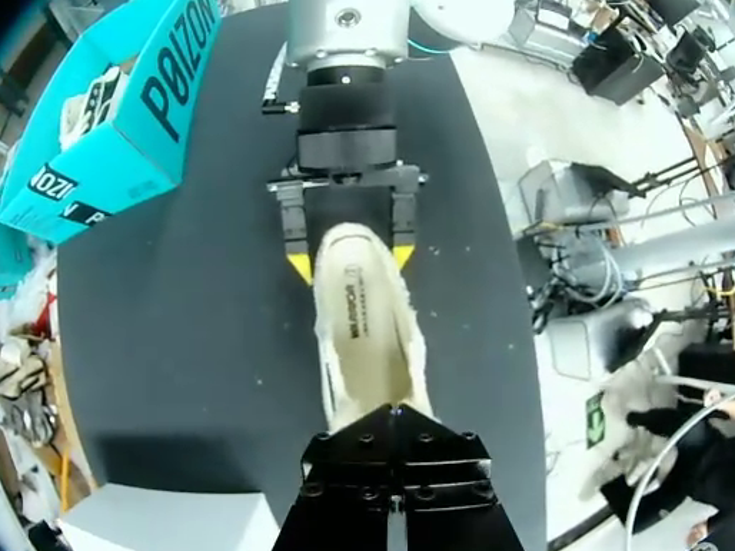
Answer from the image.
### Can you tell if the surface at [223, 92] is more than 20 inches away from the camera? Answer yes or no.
no

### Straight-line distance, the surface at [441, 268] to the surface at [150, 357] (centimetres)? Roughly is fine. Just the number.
36

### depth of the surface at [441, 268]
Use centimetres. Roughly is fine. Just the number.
33

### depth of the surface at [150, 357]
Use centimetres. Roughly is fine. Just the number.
28

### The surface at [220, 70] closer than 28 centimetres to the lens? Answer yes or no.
no

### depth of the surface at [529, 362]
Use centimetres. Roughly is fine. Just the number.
32

